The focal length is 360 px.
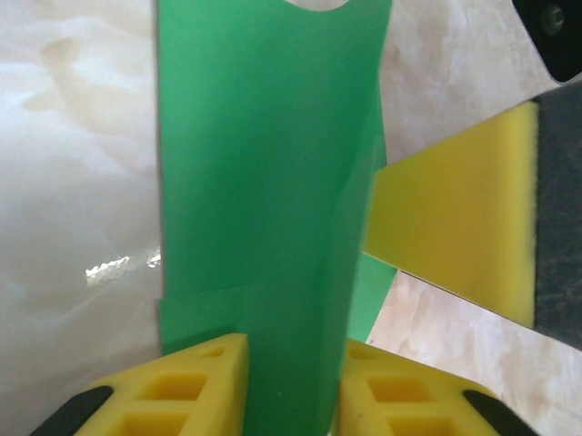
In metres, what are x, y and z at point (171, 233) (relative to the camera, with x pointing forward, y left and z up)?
(0.090, 0.029, -0.003)

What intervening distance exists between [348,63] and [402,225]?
0.08 meters

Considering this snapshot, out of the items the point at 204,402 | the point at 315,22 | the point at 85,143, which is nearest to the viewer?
the point at 204,402

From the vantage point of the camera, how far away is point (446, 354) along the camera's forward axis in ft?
0.52

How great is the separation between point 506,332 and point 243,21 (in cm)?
20.1

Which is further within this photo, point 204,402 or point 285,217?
point 285,217

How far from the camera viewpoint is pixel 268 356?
92 mm

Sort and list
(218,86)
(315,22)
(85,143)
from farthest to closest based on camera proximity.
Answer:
(315,22)
(218,86)
(85,143)

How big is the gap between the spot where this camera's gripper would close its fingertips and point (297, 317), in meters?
0.009

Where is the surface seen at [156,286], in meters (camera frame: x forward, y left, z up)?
(0.088, 0.031, -0.016)

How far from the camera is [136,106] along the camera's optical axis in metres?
0.09

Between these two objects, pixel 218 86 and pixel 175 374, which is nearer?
pixel 175 374

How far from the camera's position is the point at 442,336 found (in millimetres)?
157

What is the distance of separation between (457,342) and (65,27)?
7.24 inches

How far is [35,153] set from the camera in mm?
76

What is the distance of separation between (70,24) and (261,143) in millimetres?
55

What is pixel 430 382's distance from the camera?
0.217ft

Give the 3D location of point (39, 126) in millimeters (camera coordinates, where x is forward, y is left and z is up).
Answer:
(77, 53, 20)

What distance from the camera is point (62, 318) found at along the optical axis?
75 millimetres

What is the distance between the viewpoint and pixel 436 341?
6.06 inches

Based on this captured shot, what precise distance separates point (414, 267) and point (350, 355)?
0.03 metres

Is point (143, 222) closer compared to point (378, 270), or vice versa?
point (143, 222)

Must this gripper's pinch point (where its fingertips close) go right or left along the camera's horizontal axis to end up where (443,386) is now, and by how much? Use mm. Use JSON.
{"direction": "right", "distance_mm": 28}

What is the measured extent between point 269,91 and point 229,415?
0.09m

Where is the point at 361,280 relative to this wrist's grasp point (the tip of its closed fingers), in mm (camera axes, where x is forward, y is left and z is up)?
(33, -26, 13)

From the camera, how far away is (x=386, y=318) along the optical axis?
0.447ft

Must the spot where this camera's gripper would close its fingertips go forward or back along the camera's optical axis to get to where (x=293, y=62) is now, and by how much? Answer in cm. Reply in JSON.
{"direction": "forward", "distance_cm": 2.4}
